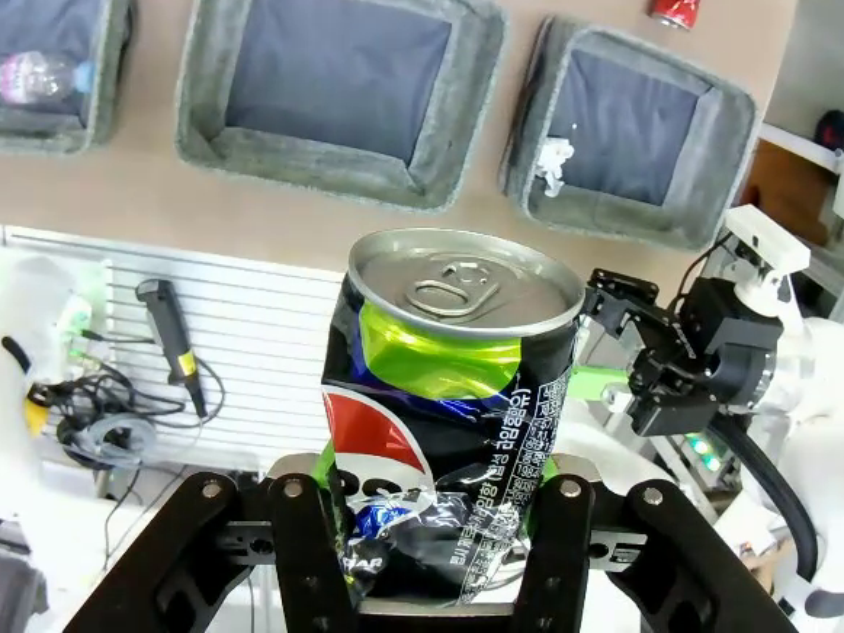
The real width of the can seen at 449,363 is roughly 4.9 cm.
